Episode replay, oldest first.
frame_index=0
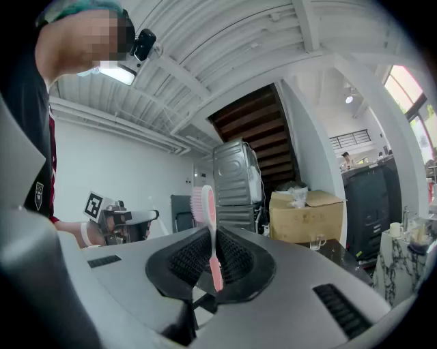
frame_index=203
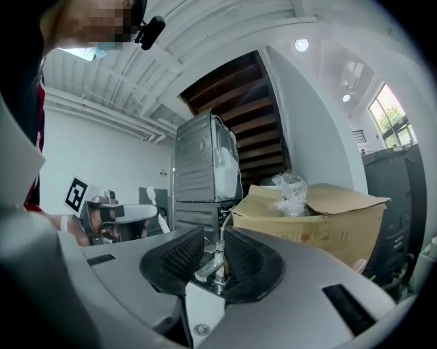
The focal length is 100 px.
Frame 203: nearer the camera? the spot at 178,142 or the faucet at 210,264 the faucet at 210,264
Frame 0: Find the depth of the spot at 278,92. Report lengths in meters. 1.34 m
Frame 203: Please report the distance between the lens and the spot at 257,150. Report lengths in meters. 1.92 m
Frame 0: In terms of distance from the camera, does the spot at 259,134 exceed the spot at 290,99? yep
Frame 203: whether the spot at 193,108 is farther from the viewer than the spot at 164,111 nope
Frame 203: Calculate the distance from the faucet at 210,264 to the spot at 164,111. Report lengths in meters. 2.41 m
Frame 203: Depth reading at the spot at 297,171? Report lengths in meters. 1.47 m
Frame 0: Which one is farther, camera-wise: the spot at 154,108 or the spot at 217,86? the spot at 154,108
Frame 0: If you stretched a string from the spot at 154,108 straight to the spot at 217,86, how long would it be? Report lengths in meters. 1.21 m
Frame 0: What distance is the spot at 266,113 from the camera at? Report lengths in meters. 1.51 m
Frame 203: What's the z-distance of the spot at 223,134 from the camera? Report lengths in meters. 1.00 m
